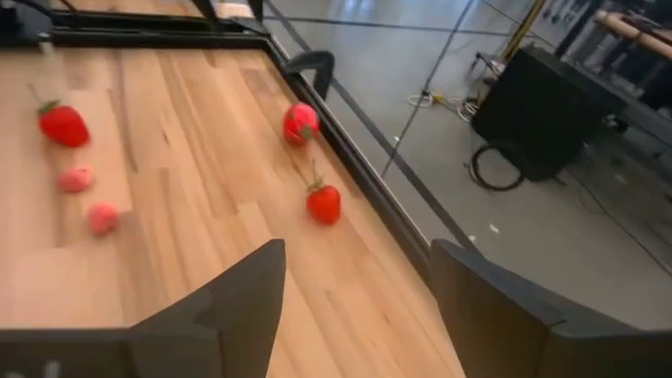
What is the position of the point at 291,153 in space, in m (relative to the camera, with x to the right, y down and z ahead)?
(-0.059, -0.046, 0.463)

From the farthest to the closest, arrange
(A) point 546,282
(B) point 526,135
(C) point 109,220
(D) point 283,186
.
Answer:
(B) point 526,135 > (A) point 546,282 > (D) point 283,186 > (C) point 109,220

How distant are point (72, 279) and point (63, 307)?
23 mm

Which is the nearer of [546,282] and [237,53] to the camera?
[237,53]

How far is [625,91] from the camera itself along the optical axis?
2.01m

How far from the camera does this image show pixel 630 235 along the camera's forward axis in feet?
6.86

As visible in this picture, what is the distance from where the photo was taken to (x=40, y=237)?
0.980 ft

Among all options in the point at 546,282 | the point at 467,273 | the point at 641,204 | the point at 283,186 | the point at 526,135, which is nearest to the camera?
the point at 467,273

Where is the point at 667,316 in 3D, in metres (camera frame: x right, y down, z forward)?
(1.581, 0.607, 1.719)

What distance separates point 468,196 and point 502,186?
0.23 m

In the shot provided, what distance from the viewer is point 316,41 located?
271.1 centimetres

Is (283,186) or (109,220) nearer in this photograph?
(109,220)

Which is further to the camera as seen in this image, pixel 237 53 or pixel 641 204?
pixel 641 204

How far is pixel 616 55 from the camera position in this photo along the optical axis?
204.1 cm

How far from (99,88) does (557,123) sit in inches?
86.36

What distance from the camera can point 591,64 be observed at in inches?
86.27

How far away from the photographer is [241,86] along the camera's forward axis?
536 millimetres

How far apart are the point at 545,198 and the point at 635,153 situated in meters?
0.63

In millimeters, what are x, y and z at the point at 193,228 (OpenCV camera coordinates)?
(-141, 39, 347)

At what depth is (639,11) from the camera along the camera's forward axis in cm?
221.4

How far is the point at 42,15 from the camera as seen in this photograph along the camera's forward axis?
47.3 cm

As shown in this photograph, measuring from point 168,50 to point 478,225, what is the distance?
5.350ft

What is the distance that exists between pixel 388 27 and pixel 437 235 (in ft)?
7.81
